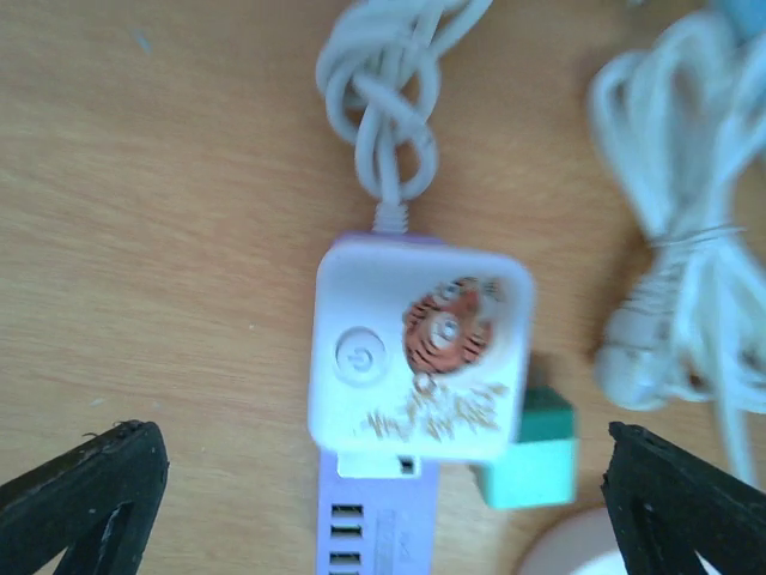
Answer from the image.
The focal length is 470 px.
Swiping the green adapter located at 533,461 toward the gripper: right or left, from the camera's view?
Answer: Left.
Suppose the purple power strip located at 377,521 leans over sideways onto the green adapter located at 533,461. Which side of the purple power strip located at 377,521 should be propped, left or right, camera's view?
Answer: Right.
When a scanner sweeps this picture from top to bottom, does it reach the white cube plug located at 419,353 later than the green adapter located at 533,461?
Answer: No.
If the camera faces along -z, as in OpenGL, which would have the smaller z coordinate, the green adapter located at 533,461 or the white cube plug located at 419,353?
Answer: The green adapter.
